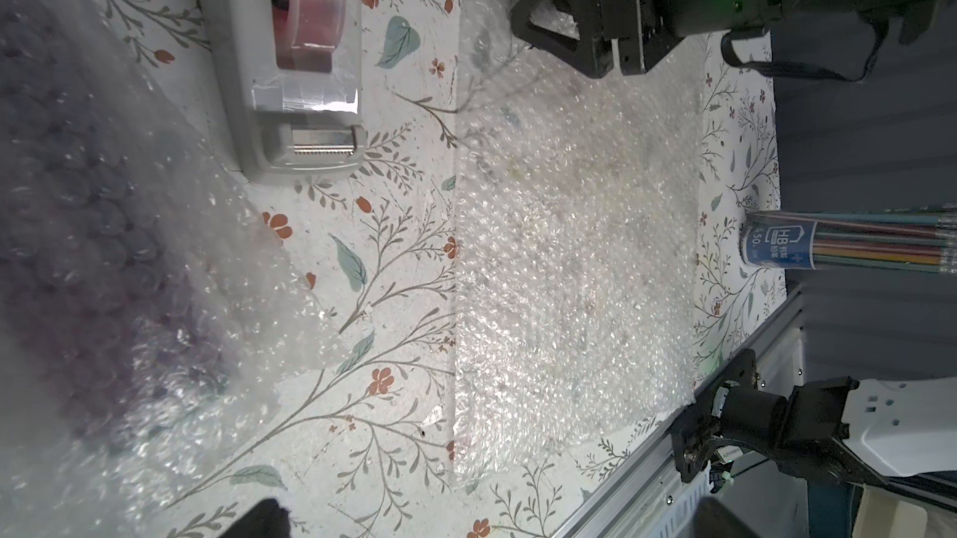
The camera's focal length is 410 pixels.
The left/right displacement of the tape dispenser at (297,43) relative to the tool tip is 7.4 cm to the left.
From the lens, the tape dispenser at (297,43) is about 16.2 cm away.
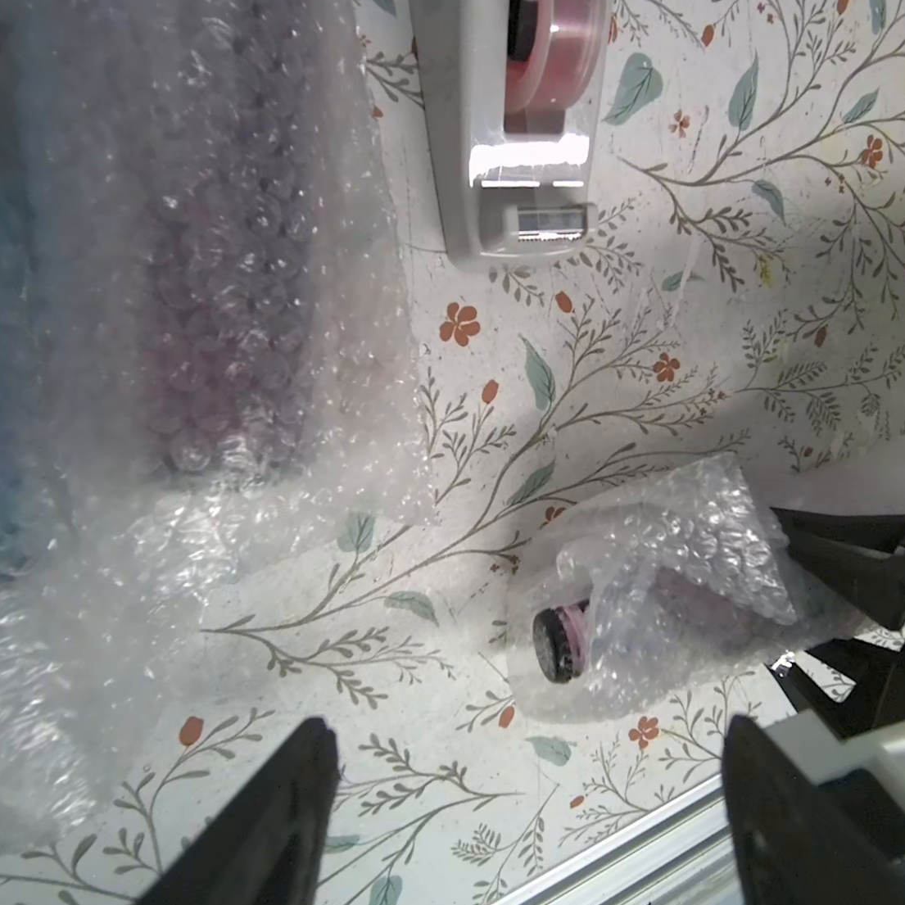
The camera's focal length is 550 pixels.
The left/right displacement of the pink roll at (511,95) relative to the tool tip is 0.4 cm to the left.
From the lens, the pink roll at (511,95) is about 17.6 cm away.
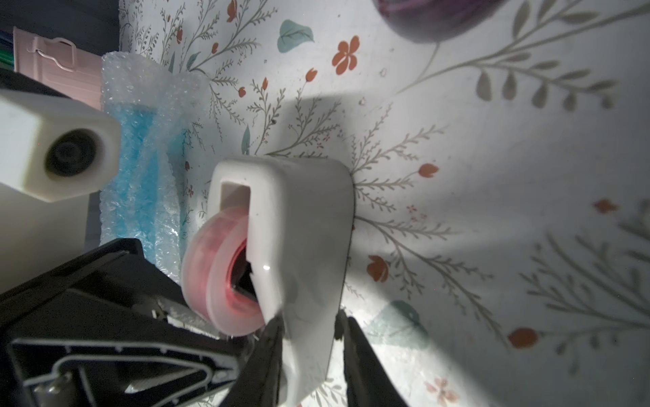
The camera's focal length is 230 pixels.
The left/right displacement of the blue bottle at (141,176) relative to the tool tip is 15.9 cm to the left.
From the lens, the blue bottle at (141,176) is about 20.6 cm away.
